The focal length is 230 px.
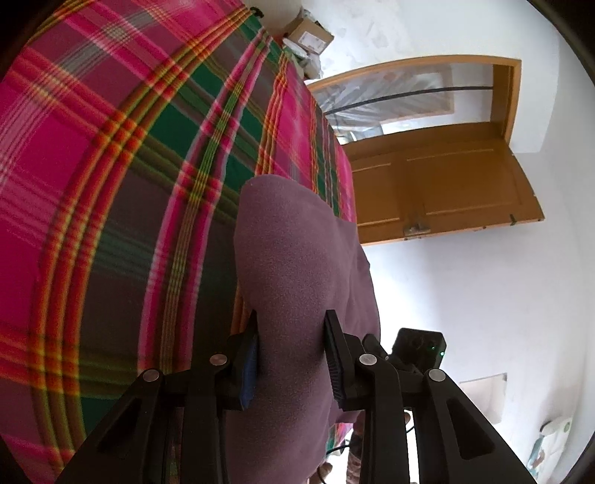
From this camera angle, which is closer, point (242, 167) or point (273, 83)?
point (242, 167)

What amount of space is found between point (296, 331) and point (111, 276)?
94 mm

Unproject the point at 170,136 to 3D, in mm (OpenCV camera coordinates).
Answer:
(-81, -76, 118)

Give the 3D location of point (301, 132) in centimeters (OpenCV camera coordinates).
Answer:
(0.9, -18.6, 31.5)

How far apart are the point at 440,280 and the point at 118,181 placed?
64.34 inches

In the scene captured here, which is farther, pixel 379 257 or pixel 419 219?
pixel 379 257

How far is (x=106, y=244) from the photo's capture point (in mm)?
82

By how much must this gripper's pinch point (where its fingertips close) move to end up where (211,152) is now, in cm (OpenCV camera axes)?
(-6.3, -11.2, 2.1)

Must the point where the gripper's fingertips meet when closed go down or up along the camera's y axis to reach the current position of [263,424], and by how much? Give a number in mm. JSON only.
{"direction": "down", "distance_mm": 46}

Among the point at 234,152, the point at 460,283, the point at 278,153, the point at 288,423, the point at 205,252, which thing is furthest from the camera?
the point at 460,283

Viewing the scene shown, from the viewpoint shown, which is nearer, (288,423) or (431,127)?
(288,423)

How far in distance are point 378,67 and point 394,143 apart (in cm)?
76.8

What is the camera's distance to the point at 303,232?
0.414 feet

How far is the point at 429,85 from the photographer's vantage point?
1.12 metres

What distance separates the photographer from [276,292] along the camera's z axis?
4.27 inches

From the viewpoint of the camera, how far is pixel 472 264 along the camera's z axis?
1222 millimetres

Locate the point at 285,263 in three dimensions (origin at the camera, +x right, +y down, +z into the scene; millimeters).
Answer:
(-5, 4, 115)

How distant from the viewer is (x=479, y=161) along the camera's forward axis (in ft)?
3.81

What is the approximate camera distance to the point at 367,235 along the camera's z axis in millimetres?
1424

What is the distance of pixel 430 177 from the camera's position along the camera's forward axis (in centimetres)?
133.0

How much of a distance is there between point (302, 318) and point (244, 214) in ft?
0.21

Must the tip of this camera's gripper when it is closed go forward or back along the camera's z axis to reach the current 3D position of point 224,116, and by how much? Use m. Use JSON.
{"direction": "forward", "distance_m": 0.035}

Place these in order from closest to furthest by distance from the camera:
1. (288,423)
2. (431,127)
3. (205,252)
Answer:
(288,423) → (205,252) → (431,127)

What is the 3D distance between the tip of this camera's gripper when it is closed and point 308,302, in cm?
2.3

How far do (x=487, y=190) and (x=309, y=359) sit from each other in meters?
1.67

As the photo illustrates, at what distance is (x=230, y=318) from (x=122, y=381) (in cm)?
8.7

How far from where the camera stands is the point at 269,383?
0.312ft
